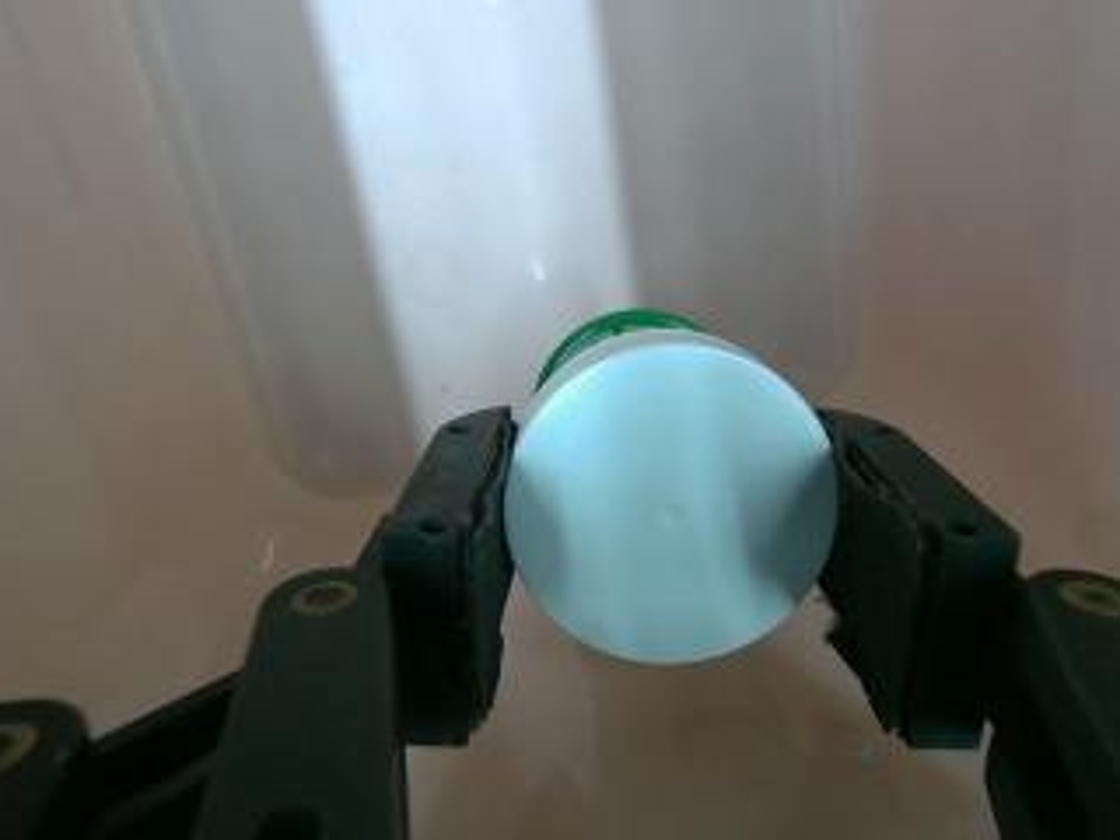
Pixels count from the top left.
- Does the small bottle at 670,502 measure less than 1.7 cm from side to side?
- no
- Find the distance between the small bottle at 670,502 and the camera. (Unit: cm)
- 7.5 cm
